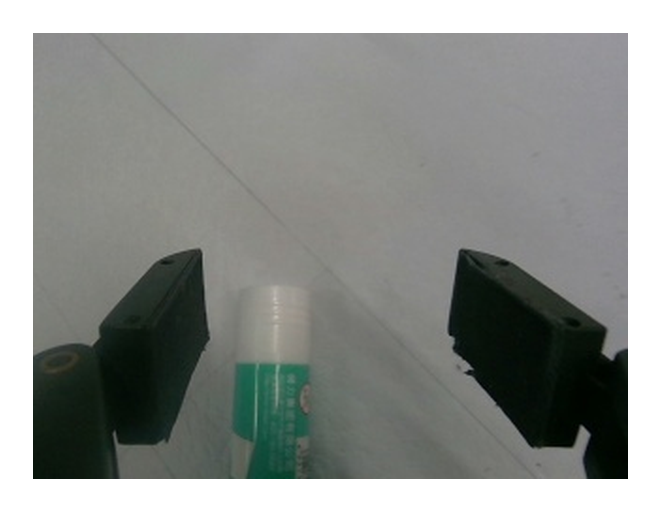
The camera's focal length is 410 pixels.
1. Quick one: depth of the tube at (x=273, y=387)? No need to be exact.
124 mm
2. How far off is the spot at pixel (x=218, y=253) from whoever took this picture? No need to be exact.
164 mm
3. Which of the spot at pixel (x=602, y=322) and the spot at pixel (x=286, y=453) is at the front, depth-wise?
the spot at pixel (x=286, y=453)
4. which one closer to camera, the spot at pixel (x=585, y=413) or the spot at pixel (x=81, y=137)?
the spot at pixel (x=585, y=413)
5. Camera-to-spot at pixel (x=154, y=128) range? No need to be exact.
182 mm
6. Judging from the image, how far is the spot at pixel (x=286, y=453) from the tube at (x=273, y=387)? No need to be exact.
19 mm
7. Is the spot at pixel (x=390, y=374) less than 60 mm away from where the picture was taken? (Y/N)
N
